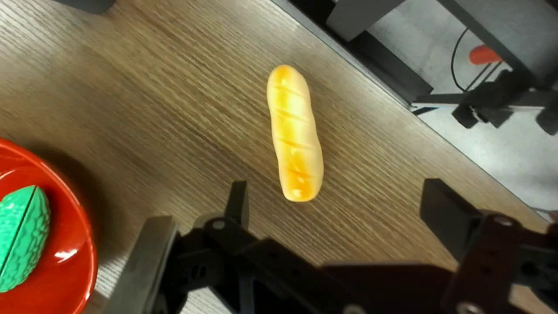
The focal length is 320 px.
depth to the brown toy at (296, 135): 0.226 metres
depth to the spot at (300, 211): 0.261 metres
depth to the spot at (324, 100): 0.243 metres
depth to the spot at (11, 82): 0.248 metres
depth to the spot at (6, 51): 0.244 metres
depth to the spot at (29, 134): 0.256 metres
